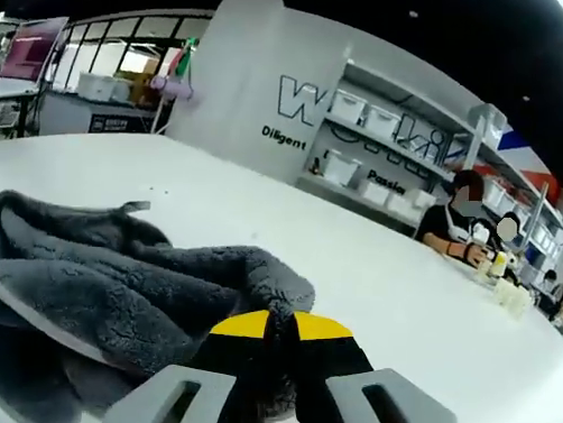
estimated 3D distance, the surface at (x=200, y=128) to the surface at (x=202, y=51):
0.9 metres.
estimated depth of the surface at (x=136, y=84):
2.1 metres.
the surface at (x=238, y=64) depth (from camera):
2.1 metres.
